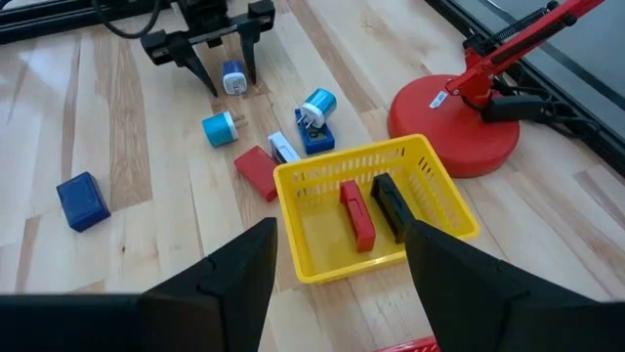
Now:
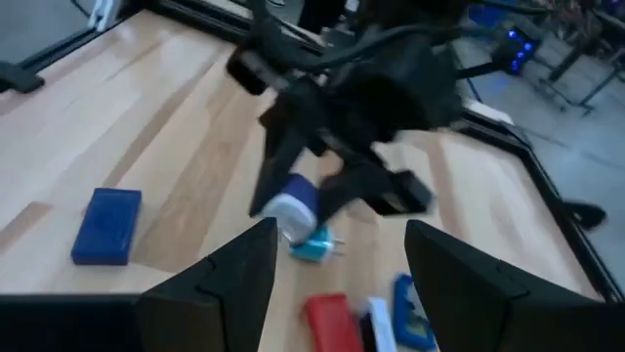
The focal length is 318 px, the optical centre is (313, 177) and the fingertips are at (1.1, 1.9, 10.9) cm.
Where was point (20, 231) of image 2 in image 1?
[33, 237]
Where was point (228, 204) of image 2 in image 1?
[153, 145]
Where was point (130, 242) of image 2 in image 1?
[102, 201]
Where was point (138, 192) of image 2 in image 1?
[85, 172]
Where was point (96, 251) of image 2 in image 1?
[85, 216]
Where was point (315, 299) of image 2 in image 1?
[239, 160]
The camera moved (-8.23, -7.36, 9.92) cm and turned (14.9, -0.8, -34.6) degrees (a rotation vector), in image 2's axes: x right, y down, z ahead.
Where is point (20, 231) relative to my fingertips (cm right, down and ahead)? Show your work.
In image 1: (33, 237)
Lens distortion: small
Corrected for the turn = (33, 237) rotated by (-14.9, 0.8, 34.6) degrees = (29, 146)
Shift in y = 146 - 231 = -85 px
Pixels from centre = 146 - 177 = -31 px
Depth = (focal length × move down - pixels from centre × move ahead) / shift = (318 × (-7.36) - (-31) × 9.92) / (-85) = (-2340.48 - (-307.52)) / (-85) = -2032.96 / (-85) = 23.9 cm
Right of the camera ≈ -22.2 cm
Down from the camera ≈ 4.0 cm
Offset = (right, down, depth) - fingertips = (-22.2, 4.0, 23.9) - (1.1, 1.9, 10.9) = (-23.3, 2.1, 13.0) cm
Between the fingers? no
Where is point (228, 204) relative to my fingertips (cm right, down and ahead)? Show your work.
In image 1: (153, 145)
Lens distortion: small
Corrected for the turn = (153, 145) rotated by (-14.9, 0.8, 34.6) degrees = (184, 142)
Shift in y = 142 - 204 = -62 px
Pixels from centre = 142 - 177 = -35 px
Depth = (focal length × move down - pixels from centre × move ahead) / shift = (318 × (-7.36) - (-35) × 9.92) / (-62) = (-2340.48 - (-347.2)) / (-62) = -1993.28 / (-62) = 32.1 cm
Right of the camera = (x - centre x) × depth / focal length = (228 - 313) × 32.1 / 318 = -8.6 cm
Down from the camera = (y - centre y) × depth / focal length = (204 - 177) × 32.1 / 318 = 2.7 cm
Offset = (right, down, depth) - fingertips = (-8.6, 2.7, 32.1) - (1.1, 1.9, 10.9) = (-9.7, 0.8, 21.2) cm
Between the fingers? no
